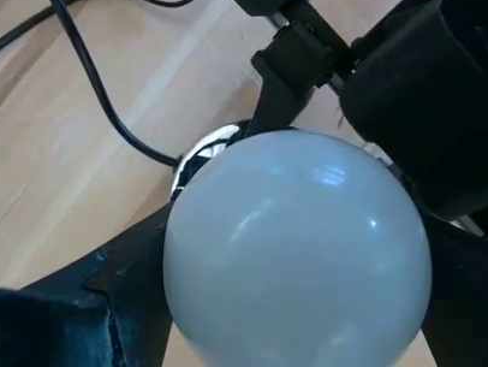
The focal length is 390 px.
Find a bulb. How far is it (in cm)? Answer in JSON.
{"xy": [298, 259], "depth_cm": 7.1}
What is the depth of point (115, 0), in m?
0.246
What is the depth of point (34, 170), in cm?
23.2
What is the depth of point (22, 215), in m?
0.229
